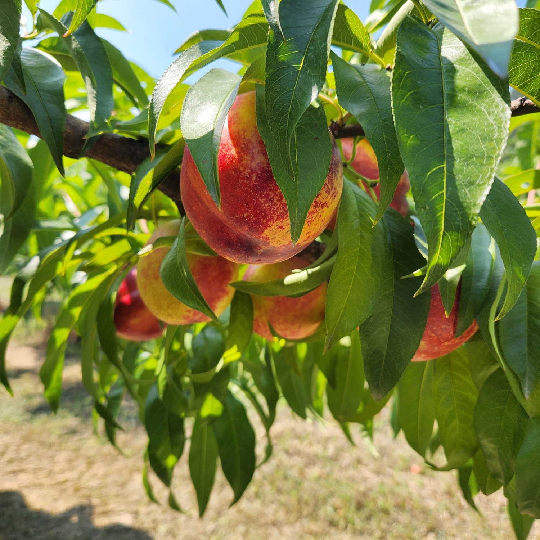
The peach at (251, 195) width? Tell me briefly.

The peach at (251, 195): about 7.3cm.

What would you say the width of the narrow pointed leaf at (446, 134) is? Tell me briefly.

The narrow pointed leaf at (446, 134): about 4.0cm.

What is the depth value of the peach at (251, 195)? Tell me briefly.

33.1cm.

